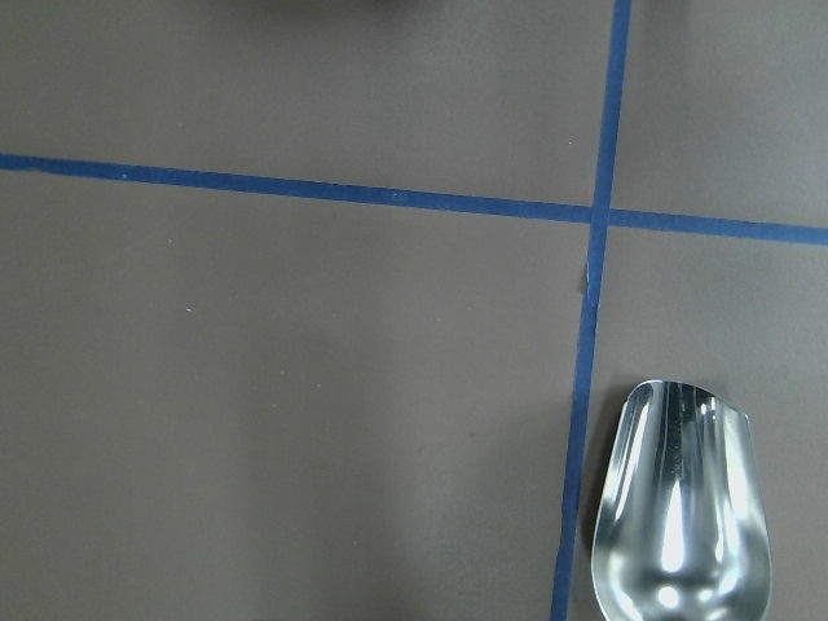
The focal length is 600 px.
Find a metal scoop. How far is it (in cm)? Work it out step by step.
Pixel: (678, 518)
Opposite edges: (600, 500), (761, 500)
Size in the image = 761 − 600 = 161 px
Real size ≈ 9.1 cm
Depth = focal length × real size ÷ size in the image = 600 × 9.1 ÷ 161 = 33.9 cm
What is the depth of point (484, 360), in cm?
35.6
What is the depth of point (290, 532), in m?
0.361
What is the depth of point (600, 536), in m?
0.342
